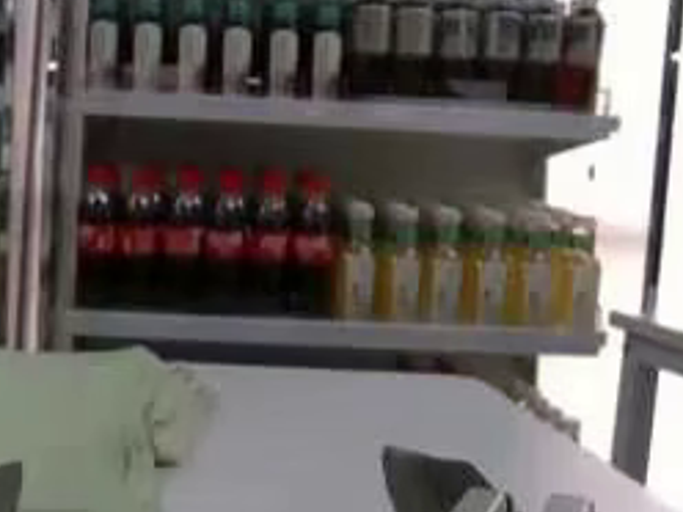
The image puts the surface at (477, 39) at a depth of 1.55 metres.
From where the picture was taken, the surface at (205, 4) is about 1.47 metres away.
Judging by eye, the surface at (560, 9) is 1.56 metres from the camera.
From the camera, the surface at (125, 161) is more distant than the surface at (662, 199) by 0.26 metres.
The z-distance from the camera to the surface at (232, 389) is 0.69 metres.
The Euclidean distance from the surface at (560, 9) to the surface at (375, 364) measures 0.69 metres.
